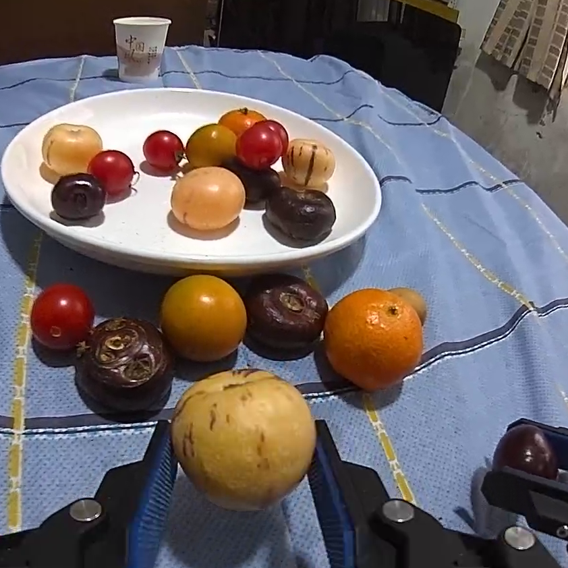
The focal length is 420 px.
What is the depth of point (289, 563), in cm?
13.4
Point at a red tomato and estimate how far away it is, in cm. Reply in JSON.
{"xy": [61, 320], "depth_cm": 16.4}
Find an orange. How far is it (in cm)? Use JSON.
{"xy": [372, 332], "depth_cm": 16.9}
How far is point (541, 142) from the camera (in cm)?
112.6
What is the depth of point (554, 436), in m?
0.138
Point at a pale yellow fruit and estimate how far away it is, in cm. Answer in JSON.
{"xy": [244, 432], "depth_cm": 9.3}
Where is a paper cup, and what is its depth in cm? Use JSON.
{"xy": [139, 36], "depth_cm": 40.0}
